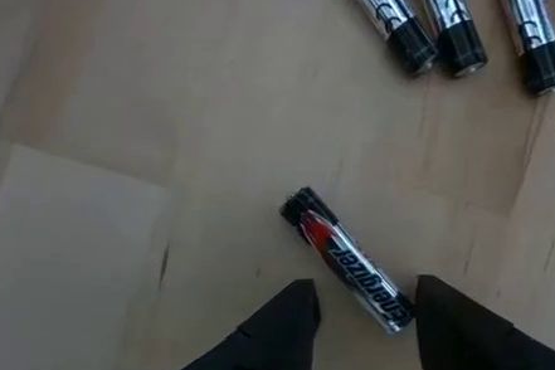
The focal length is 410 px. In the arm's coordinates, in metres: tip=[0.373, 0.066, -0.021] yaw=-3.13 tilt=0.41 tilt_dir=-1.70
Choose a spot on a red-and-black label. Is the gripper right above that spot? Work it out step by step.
Red-and-black label: pixel (347, 263)
Spot straight below the gripper: (355, 293)
Offset right in the image ~ -0.004 m
Offset up in the image ~ 0.008 m
Image right, in the arm's axes = (cos(yaw), sin(yaw)) = (cos(-3.13), sin(-3.13)) = (-1.000, -0.012)
Image up, in the arm's axes = (-sin(yaw), cos(yaw)) = (0.012, -1.000)
Move = offset right * image right + offset up * image up = -0.004 * (-1.000, -0.012) + 0.008 * (0.012, -1.000) = (0.004, -0.008) m
Goal = tip + move = (0.373, 0.066) + (0.004, -0.008) = (0.377, 0.058) m
Distance to move = sqrt(0.004**2 + (-0.008)**2) = 0.009 m
Lined up (within 0.02 m)? 0.009 < 0.02, so yes
